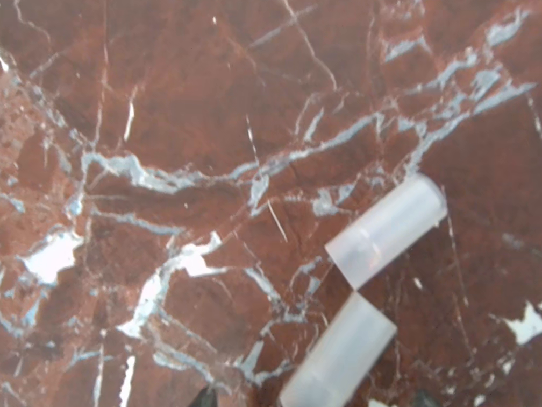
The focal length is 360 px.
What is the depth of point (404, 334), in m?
0.11
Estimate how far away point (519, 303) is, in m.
0.11
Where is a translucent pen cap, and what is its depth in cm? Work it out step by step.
Position in the image: (317, 393)
Endpoints: (311, 349), (359, 383)
Apparent span = √((359 − 311)² + (383 − 349)²) = 59 px
Real span ≈ 1.7 cm
Distance = focal length × real span ÷ apparent span = 360 × 1.7 ÷ 59 = 10.4 cm
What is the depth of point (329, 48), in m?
0.13
